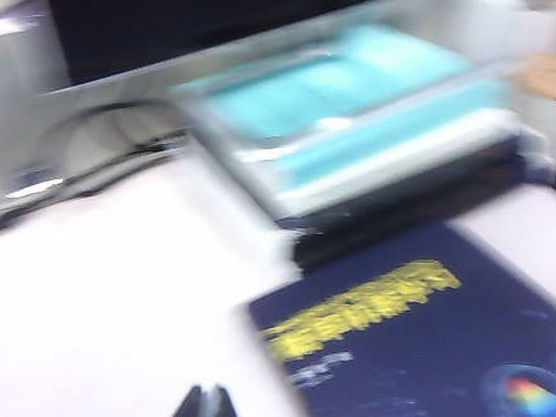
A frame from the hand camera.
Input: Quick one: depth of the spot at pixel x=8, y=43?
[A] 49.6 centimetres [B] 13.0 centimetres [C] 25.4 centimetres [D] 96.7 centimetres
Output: A
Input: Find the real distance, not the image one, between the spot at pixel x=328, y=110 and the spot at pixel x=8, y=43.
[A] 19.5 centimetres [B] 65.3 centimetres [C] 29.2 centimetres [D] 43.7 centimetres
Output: C
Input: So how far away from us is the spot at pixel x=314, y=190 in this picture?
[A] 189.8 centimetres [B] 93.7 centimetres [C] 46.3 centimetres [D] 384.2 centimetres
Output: C
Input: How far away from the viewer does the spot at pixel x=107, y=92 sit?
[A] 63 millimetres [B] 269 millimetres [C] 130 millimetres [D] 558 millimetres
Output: D
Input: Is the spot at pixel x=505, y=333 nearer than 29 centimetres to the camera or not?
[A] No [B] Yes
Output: A
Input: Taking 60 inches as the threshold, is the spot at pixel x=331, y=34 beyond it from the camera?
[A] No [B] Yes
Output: A
